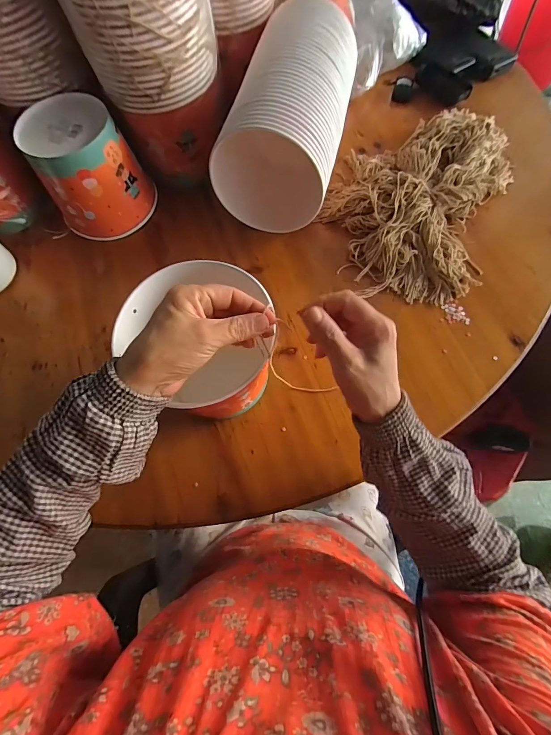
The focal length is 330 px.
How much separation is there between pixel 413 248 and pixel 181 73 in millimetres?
393

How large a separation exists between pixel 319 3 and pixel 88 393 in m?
0.628

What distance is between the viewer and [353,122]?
2.087ft

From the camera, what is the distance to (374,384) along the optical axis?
26.5cm

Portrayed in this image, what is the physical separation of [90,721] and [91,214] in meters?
0.573

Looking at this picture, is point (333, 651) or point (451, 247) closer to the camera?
point (333, 651)

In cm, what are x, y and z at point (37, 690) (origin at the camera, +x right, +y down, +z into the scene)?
(-16.1, 21.9, 22.3)

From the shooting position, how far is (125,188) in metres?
0.501

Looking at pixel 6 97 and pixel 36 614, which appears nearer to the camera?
pixel 36 614

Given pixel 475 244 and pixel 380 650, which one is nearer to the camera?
pixel 380 650

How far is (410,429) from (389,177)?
41.6 centimetres

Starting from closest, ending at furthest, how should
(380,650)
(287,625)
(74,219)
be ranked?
(380,650)
(287,625)
(74,219)

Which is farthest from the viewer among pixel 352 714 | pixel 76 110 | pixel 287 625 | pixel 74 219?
pixel 74 219

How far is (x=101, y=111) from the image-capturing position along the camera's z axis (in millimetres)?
455

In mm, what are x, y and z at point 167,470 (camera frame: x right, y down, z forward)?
(-135, 129, 411)

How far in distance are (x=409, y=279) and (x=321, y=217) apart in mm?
177

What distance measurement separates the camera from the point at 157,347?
0.237 meters

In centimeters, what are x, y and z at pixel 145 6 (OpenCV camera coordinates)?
(-14.2, -39.3, 35.8)

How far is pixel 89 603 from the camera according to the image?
29.8 cm

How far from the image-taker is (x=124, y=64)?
1.314ft

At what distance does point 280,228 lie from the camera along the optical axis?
1.624ft

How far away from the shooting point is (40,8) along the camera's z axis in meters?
0.402

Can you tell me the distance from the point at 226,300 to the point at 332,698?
289 mm
